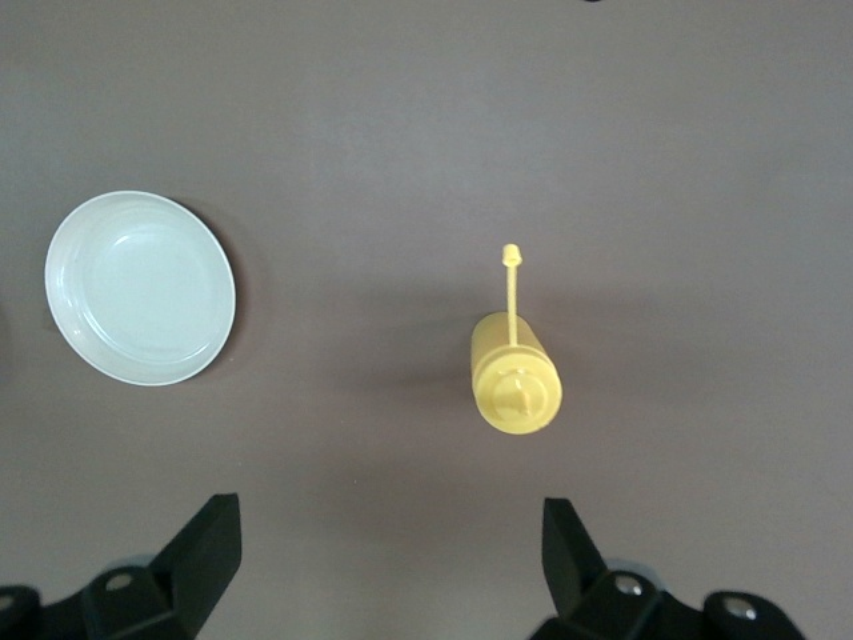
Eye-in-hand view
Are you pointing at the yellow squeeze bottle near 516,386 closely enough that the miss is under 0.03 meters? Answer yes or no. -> No.
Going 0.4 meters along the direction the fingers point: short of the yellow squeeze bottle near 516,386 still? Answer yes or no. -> No.
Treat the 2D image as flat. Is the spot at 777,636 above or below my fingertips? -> Below.
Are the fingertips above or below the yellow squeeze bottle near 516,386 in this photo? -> Below.
